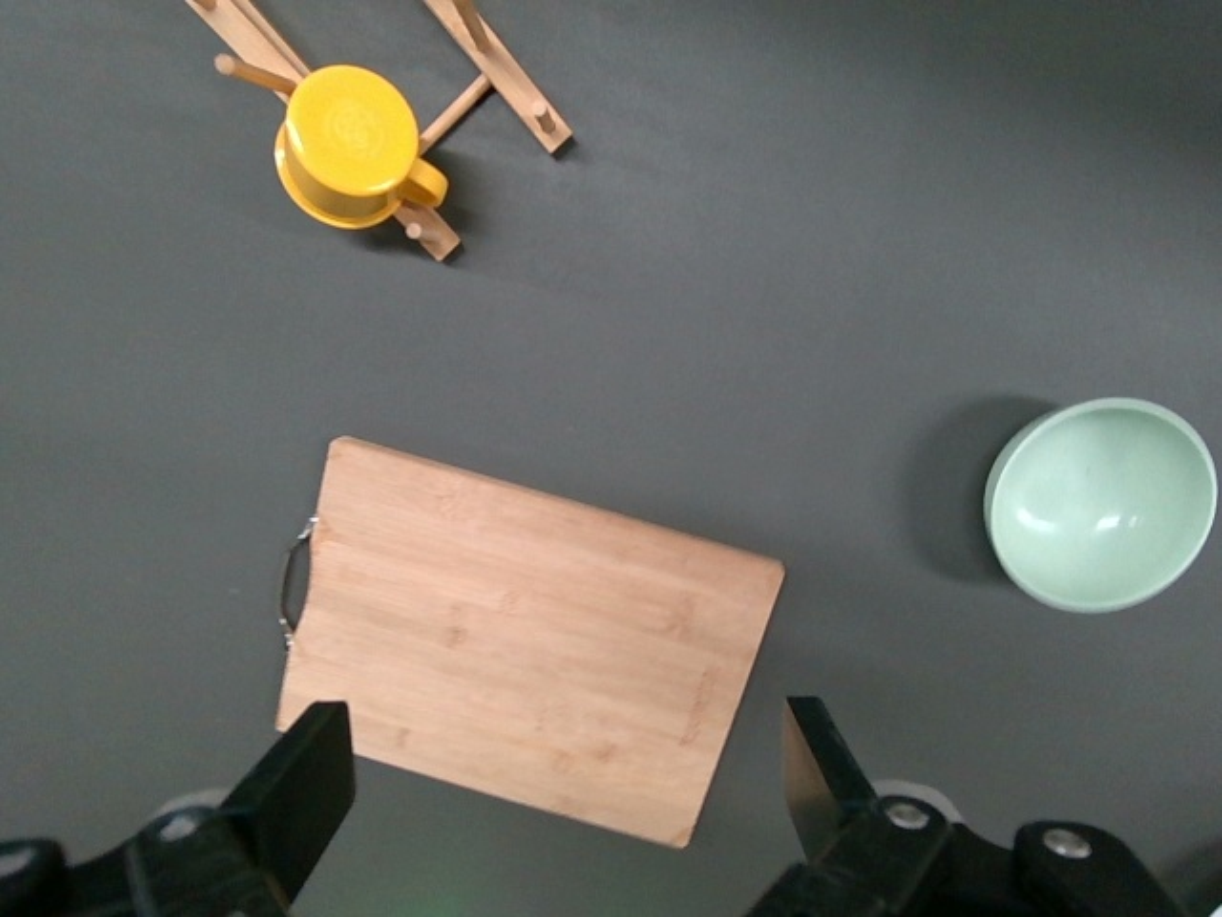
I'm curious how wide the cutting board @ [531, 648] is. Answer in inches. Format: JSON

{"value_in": 12.9}

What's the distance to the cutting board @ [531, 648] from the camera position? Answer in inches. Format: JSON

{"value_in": 21.6}

